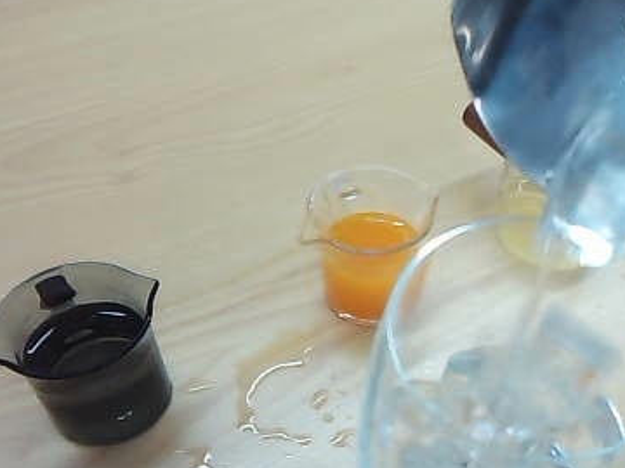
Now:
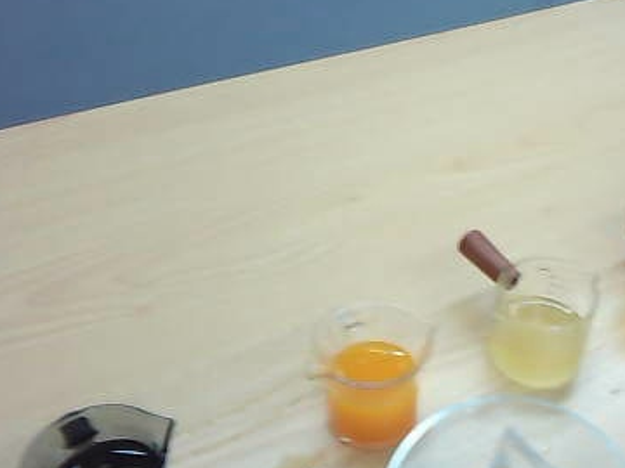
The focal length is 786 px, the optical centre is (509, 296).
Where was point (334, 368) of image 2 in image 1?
[330, 235]
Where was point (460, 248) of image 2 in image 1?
[465, 122]
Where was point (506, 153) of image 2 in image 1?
hidden
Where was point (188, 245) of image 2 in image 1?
[173, 112]
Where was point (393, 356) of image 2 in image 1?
[393, 226]
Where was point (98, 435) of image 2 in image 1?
[77, 297]
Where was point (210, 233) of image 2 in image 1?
[198, 100]
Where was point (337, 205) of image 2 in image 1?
[334, 76]
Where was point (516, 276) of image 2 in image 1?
hidden
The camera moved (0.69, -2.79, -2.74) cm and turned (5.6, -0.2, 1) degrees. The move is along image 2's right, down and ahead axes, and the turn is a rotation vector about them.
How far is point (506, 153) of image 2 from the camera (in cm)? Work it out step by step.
Same point in image 1: hidden, so can't triangulate
Depth ≈ 64.7 cm
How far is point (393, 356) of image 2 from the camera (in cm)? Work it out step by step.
Same point in image 1: (393, 226)
Lens distortion: small
Corrected for the turn = (393, 226) rotated by (-5.6, 0.2, -1) degrees = (396, 305)
Shift in y = 305 - 356 = -51 px
Pixels from centre = 305 - 296 = 9 px
Depth = (focal length * move down - pixels from centre * move ahead) / shift = (786 * (-2.79) - 9 * (-2.74)) / (-51) = (-2192.94 - (-24.66)) / (-51) = -2168.28 / (-51) = 42.5 cm
